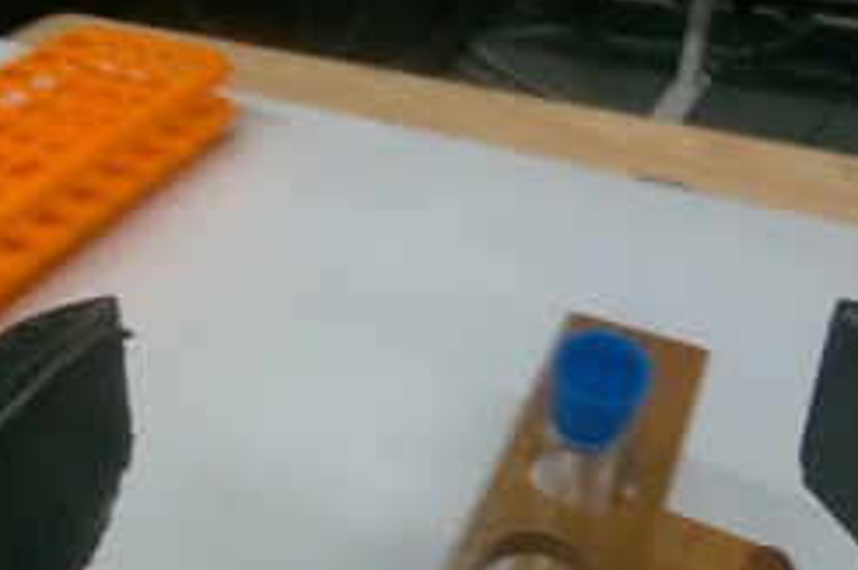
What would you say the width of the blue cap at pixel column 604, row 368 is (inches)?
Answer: Around 0.6 in
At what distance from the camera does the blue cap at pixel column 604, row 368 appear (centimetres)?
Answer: Around 12.8 cm
